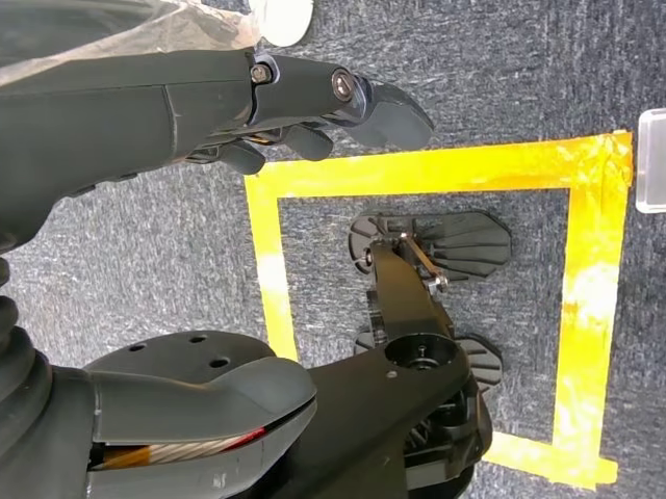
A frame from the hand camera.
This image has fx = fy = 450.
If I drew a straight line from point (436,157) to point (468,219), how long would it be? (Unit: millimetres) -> 101 mm
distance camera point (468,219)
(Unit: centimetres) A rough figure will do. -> 65 cm
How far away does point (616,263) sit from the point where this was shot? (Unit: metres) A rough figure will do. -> 0.60 m
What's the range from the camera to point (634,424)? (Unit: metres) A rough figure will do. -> 0.65 m
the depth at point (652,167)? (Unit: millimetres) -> 551 mm
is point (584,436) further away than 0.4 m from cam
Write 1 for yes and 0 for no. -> 1
